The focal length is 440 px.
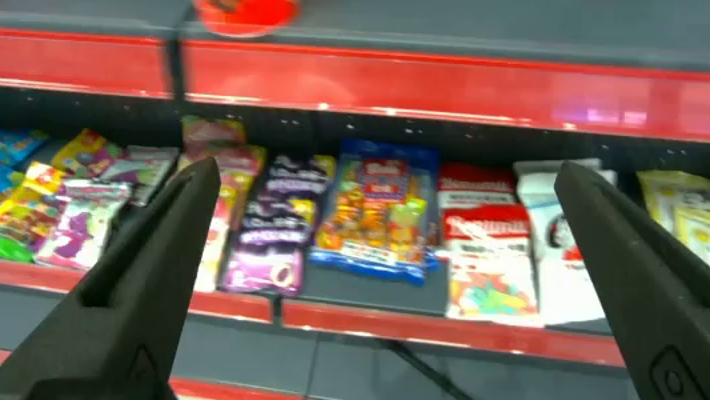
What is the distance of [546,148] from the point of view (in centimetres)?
70.7

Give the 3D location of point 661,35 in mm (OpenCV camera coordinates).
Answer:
(192, -103, 270)

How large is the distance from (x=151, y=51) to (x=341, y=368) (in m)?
0.796

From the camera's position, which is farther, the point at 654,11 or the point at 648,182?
the point at 648,182

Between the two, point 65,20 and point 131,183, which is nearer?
point 65,20

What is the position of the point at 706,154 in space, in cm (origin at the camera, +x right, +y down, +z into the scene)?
(54.8, -7.2, 67.3)

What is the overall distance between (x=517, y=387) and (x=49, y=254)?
2.908ft

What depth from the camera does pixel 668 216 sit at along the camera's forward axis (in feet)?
2.126

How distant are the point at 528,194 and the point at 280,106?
18.23 inches

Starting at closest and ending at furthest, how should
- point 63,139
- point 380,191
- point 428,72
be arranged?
point 428,72 → point 380,191 → point 63,139

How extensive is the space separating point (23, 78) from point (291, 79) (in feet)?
0.686

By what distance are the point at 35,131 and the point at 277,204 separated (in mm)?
524

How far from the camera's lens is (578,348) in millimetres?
586

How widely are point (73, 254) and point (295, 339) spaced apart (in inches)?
19.32

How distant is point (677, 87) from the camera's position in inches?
9.94

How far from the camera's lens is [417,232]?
632 mm

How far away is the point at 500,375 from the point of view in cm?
92.1

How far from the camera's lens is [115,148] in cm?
78.6

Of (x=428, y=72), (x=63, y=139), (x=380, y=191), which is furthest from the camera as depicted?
(x=63, y=139)

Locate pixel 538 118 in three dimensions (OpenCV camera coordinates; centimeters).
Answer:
(11.5, -5.1, 27.1)

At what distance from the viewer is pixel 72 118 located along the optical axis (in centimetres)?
81.1

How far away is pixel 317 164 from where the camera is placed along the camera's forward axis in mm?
725

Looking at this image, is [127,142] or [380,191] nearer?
[380,191]
